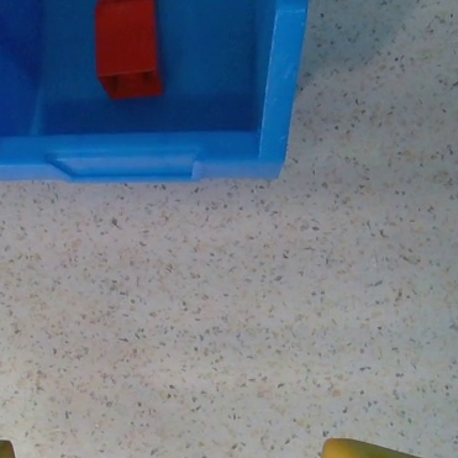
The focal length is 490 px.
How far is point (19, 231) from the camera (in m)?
0.291
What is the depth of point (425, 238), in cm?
25.9
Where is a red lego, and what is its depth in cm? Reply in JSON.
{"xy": [126, 32], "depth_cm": 25.0}
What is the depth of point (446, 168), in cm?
25.9
